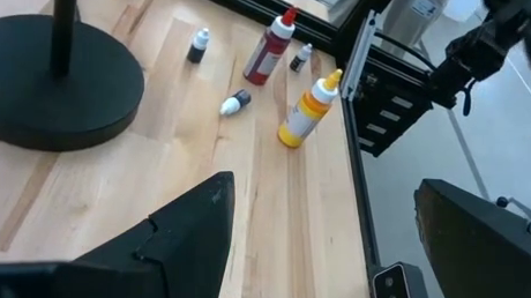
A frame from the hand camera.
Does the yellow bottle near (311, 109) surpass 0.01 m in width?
yes
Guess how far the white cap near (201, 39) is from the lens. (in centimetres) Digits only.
46.1
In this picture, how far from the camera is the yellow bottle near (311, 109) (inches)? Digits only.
16.8
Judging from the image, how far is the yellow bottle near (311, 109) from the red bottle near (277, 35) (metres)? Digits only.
0.107
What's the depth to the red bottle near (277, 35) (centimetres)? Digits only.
46.3
